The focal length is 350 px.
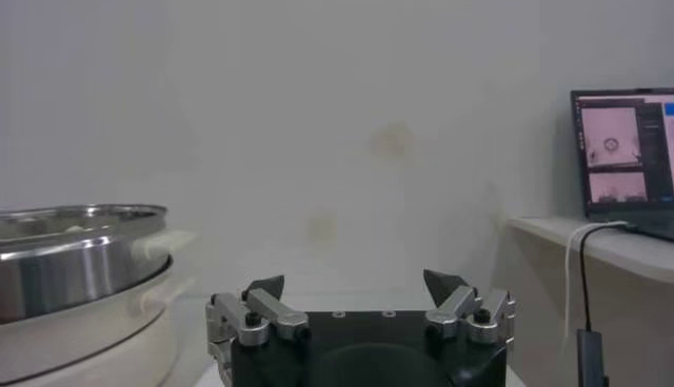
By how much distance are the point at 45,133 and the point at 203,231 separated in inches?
14.65

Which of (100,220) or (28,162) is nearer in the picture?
(100,220)

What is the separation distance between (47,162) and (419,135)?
76.0 cm

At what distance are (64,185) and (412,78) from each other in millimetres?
742

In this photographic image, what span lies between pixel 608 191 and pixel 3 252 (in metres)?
0.883

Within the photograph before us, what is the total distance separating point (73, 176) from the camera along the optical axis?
0.702 meters

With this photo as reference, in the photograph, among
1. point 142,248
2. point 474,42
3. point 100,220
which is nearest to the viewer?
point 142,248

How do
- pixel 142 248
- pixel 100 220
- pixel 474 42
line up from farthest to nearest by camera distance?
pixel 474 42, pixel 100 220, pixel 142 248

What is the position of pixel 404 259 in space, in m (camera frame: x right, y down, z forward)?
(0.138, 0.126, 0.735)

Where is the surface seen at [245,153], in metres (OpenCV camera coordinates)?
(-0.190, -0.095, 0.705)

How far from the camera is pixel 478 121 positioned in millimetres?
712

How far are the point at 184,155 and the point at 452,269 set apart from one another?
606 millimetres

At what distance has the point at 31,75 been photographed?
0.683 metres

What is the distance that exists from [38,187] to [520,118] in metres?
1.003

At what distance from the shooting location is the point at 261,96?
69.5 centimetres

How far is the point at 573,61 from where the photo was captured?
0.710 m

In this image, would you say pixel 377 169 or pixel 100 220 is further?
pixel 377 169

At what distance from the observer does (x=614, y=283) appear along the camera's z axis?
2.104 ft

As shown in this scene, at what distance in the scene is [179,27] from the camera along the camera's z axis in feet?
2.237

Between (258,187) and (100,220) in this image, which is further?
(258,187)

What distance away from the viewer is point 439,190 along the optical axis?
0.723 metres

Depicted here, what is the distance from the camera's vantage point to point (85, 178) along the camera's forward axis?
2.308 ft

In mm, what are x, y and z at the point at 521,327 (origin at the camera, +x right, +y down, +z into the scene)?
(404, 283, 762)
